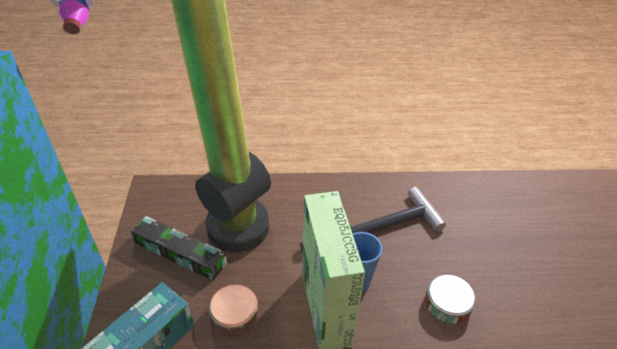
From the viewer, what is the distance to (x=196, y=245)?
96.5 centimetres

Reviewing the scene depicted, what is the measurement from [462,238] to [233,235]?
1.533 feet

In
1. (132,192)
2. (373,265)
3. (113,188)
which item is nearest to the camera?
(373,265)

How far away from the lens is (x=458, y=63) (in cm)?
278.7

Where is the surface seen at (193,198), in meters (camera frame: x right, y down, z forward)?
(-0.251, 0.053, 1.104)

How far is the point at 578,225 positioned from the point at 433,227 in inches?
12.52

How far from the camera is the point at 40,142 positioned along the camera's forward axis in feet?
3.42

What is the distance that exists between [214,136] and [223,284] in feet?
0.96

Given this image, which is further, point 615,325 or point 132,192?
point 132,192

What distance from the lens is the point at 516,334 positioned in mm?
887

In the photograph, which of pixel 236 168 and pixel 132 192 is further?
pixel 132 192

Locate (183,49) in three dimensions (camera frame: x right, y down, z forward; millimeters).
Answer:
(-185, -186, 747)

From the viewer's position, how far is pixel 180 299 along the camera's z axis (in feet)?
2.76

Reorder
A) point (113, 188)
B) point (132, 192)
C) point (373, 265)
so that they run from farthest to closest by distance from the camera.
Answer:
point (113, 188) → point (132, 192) → point (373, 265)

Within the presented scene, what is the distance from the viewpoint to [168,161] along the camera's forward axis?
7.110ft

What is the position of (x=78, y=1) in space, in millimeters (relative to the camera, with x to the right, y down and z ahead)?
(-442, -334, 971)

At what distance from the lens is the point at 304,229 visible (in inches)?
33.87

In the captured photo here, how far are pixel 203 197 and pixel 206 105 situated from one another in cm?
21.7

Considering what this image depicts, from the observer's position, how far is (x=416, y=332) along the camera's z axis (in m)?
0.89

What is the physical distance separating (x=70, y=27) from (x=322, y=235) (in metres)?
0.64

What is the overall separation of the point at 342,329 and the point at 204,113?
41.3 centimetres

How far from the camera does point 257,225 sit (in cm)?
100.9
